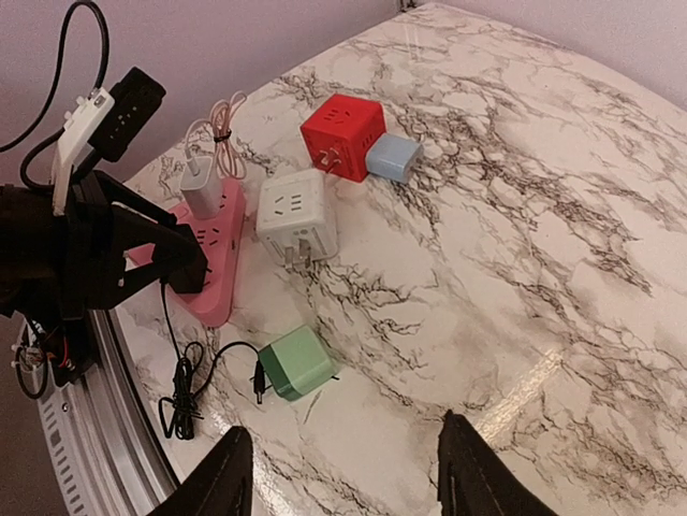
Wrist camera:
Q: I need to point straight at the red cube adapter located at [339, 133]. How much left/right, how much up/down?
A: I'd say 0.2 inches right and 1.8 inches up.
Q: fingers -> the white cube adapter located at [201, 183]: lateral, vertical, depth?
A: Roughly 4.6 inches left, 0.4 inches up and 9.5 inches forward.
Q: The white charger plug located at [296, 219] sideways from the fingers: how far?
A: Estimate: 1.1 inches left.
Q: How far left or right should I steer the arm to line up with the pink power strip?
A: My estimate is 4.2 inches left.
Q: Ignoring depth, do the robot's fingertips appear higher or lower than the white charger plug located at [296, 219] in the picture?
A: In the picture, the robot's fingertips appear lower than the white charger plug located at [296, 219].
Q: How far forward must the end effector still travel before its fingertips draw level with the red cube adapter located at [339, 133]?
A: The red cube adapter located at [339, 133]: 10.7 inches.
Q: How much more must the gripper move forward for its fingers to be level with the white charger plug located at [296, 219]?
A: 7.9 inches in the pointing direction.
